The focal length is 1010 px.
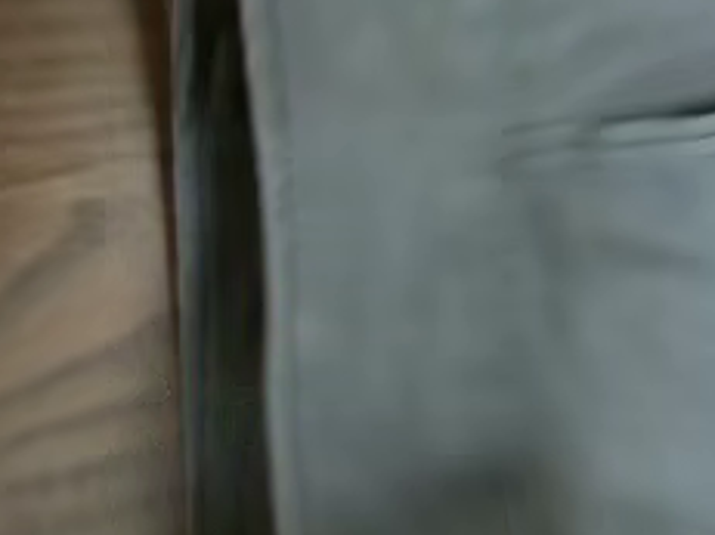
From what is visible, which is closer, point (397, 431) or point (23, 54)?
point (23, 54)

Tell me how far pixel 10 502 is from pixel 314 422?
4.8 centimetres

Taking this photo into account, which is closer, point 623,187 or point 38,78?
point 38,78

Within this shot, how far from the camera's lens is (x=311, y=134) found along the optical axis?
15.2 centimetres

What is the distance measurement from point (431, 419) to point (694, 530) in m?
0.052

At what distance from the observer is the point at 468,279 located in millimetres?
161

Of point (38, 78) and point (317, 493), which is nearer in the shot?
point (38, 78)

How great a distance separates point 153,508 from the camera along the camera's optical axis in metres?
0.158

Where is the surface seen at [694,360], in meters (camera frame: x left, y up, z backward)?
(-0.056, -0.015, -0.171)

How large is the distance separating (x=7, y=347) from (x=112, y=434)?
0.021 m

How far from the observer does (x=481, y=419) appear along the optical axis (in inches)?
6.52

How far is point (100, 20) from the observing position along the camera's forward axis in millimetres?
142

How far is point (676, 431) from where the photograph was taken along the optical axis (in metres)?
0.173

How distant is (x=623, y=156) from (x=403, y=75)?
3.8cm

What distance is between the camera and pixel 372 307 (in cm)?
15.9

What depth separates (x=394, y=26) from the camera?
0.151 metres

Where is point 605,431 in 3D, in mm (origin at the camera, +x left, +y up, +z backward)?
(-41, -27, -171)

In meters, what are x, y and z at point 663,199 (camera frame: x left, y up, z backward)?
(-0.049, 0.011, -0.165)

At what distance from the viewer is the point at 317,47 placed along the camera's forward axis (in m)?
0.149

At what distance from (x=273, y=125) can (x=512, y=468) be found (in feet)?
0.225

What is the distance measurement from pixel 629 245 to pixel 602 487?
0.041 meters
